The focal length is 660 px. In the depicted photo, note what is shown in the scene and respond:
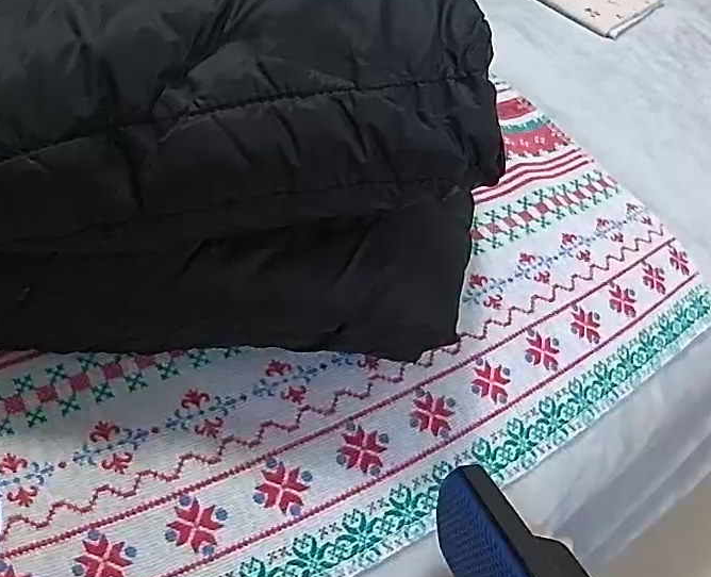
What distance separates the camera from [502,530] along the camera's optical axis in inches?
3.78

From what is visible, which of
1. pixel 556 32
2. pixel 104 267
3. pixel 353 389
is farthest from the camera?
pixel 556 32

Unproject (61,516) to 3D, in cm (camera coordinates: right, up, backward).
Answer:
(-8.2, -6.6, -16.6)

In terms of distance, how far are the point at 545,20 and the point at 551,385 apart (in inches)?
12.16

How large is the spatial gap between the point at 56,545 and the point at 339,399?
10.0 cm

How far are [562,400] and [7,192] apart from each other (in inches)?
7.88

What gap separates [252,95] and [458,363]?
13.2 centimetres

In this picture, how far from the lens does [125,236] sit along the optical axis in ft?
0.499

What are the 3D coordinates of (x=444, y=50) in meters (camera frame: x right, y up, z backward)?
(0.023, 0.056, -0.149)

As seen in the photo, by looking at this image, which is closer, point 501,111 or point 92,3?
point 92,3

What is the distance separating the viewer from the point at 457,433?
0.718 feet

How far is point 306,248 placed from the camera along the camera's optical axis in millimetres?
183

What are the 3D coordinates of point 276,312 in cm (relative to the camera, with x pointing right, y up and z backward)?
(-2.3, -0.7, -18.8)

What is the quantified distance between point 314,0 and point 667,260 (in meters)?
0.232

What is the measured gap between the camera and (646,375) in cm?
26.1

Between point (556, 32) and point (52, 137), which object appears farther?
point (556, 32)

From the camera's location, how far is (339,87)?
14.2 cm

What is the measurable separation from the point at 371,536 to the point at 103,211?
0.408 feet

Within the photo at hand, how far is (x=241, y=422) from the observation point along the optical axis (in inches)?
7.85

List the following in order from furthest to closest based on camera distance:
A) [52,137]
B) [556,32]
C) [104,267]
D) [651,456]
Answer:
1. [556,32]
2. [651,456]
3. [104,267]
4. [52,137]

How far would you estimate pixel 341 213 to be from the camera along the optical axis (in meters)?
0.161

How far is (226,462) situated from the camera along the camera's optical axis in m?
0.190
